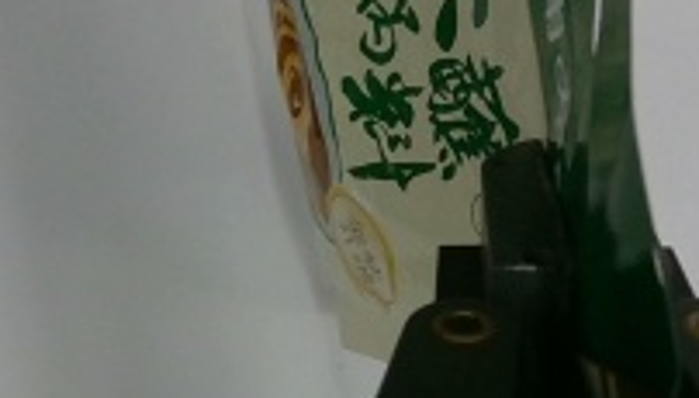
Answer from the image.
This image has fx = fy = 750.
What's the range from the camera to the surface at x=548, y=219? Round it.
9 centimeters
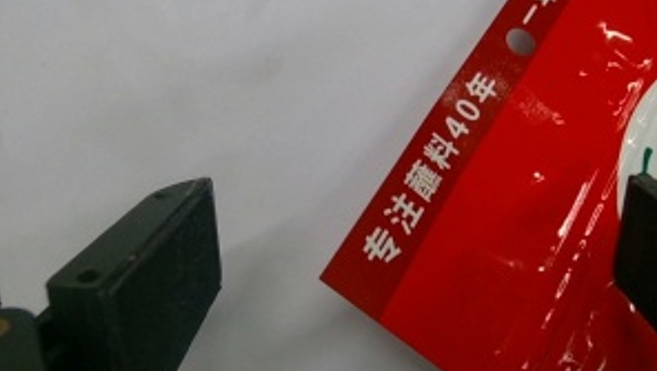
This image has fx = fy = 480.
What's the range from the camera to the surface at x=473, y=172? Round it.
11 centimeters
